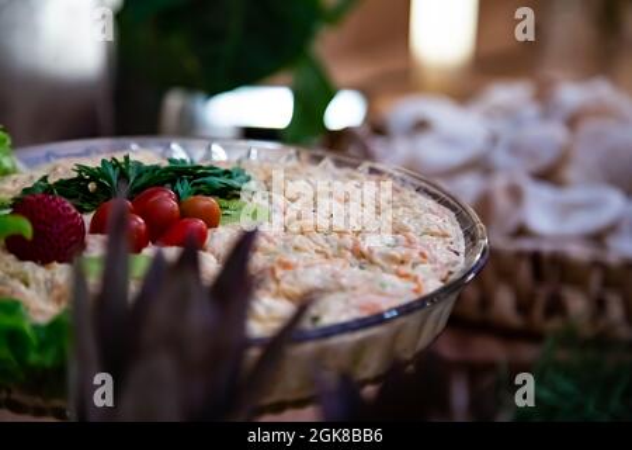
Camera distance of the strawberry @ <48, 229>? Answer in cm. Approx. 64.4 cm
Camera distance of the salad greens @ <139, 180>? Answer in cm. Approx. 69.6 cm
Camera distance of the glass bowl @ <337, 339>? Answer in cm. Approx. 58.8 cm
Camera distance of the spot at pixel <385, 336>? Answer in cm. Approx. 61.1 cm
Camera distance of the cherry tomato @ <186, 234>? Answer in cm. Approx. 64.1 cm
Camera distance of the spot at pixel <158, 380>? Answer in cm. Approx. 53.1 cm
